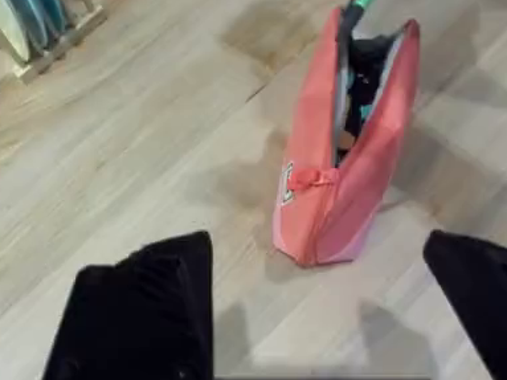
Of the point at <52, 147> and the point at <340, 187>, the point at <340, 187> is higher.
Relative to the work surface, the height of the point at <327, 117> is 9.4 centimetres.
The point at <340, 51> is 8.8 centimetres above the work surface.
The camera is 42.8 centimetres above the work surface.
